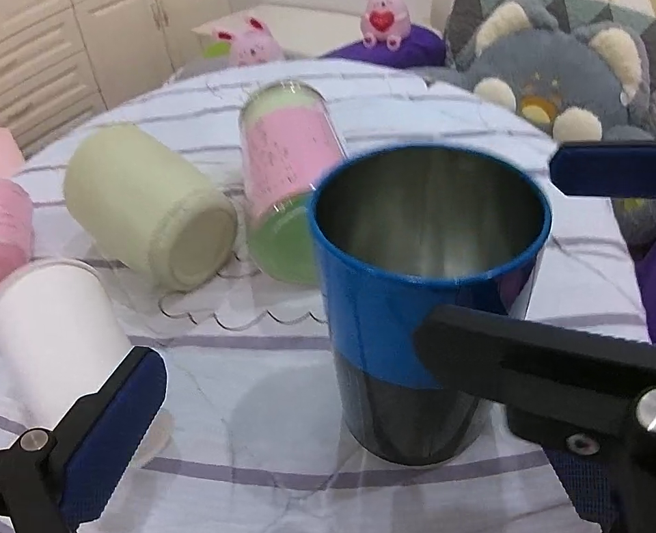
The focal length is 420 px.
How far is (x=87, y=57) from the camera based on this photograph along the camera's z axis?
1.509 meters

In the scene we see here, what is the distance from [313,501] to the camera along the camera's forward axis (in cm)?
15.2

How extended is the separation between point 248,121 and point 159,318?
13.6cm

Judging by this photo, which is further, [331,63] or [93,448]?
[331,63]

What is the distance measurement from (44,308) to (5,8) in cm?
187.3

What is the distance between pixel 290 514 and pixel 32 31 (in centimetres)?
198.6

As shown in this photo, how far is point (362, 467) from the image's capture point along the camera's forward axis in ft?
0.526

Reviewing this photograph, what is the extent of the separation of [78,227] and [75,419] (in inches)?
10.07

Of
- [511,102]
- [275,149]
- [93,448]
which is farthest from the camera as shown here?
[511,102]

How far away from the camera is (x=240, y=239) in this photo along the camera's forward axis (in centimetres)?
25.9

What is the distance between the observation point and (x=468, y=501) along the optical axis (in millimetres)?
142

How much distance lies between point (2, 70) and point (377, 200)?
1959 mm

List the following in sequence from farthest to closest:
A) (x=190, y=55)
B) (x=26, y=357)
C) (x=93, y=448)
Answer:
(x=190, y=55)
(x=26, y=357)
(x=93, y=448)

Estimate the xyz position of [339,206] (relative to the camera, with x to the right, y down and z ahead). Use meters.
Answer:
(0.003, -0.018, 0.126)

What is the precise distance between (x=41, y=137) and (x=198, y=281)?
1.893 meters

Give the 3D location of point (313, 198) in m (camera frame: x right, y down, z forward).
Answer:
(-0.004, -0.018, 0.112)

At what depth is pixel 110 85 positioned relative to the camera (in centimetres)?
166.4

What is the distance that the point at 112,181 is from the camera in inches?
8.38

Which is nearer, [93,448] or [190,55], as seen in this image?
[93,448]

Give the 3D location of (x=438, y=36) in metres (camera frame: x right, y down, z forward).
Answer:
(0.267, -0.551, 0.882)

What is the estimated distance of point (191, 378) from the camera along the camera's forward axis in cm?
19.6

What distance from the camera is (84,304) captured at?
0.546ft

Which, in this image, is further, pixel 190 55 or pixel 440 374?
pixel 190 55
